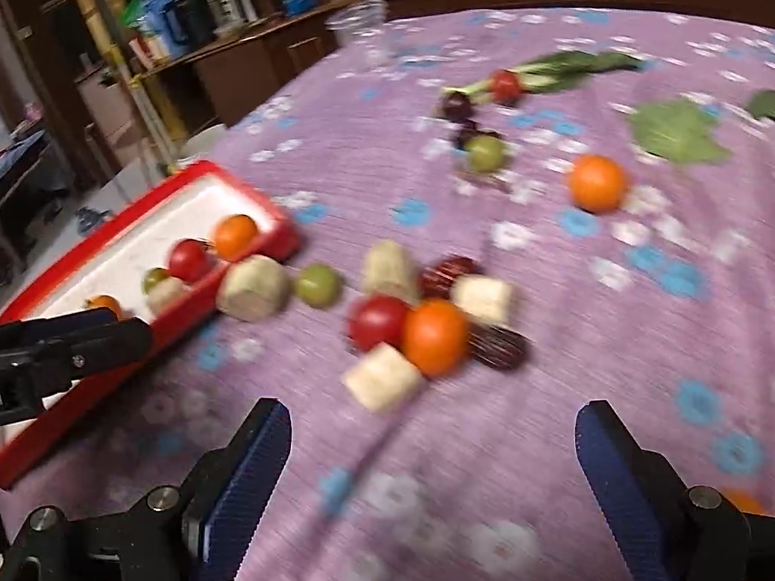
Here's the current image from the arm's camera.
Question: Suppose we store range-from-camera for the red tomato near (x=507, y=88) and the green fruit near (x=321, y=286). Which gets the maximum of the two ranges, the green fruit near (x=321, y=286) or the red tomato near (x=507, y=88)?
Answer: the red tomato

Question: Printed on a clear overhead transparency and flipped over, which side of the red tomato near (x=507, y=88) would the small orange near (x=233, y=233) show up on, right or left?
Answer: right

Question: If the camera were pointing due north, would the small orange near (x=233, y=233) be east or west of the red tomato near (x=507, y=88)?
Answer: west

